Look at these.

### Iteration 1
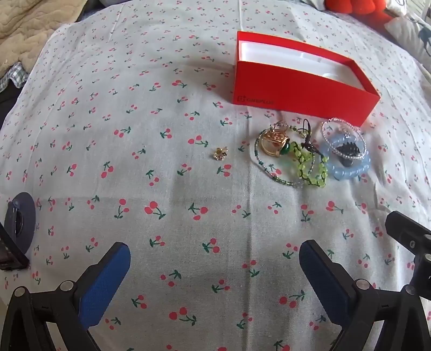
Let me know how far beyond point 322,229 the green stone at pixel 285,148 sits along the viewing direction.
33 millimetres
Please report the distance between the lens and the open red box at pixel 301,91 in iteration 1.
183 millimetres

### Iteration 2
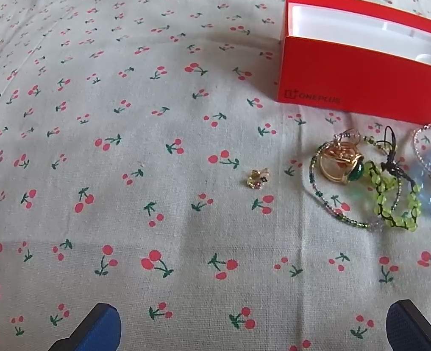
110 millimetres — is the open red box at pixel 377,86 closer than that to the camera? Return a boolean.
False
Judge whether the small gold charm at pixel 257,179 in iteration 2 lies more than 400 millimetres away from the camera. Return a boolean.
False

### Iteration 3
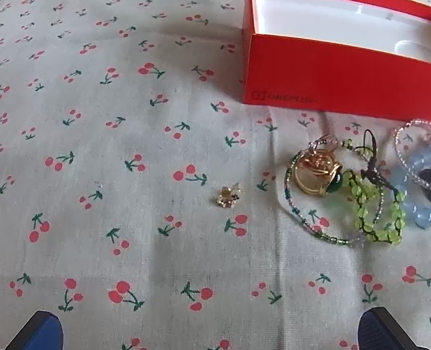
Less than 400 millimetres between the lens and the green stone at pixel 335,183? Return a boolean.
True
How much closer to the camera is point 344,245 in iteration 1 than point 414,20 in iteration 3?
103 millimetres
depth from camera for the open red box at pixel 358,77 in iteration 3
200 millimetres
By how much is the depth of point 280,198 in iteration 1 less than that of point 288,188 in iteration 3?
34 millimetres
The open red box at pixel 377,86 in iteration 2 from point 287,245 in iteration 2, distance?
130 millimetres
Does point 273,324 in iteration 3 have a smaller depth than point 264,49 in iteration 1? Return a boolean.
True
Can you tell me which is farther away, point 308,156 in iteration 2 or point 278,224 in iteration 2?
Point 308,156 in iteration 2
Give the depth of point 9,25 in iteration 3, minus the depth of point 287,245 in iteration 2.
129 millimetres
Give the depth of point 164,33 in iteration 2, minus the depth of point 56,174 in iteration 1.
112 millimetres
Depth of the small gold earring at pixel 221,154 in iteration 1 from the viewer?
179 millimetres
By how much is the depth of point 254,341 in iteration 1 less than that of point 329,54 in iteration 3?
85 millimetres
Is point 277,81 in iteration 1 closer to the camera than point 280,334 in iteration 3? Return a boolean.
False
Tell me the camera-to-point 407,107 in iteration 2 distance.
199 millimetres
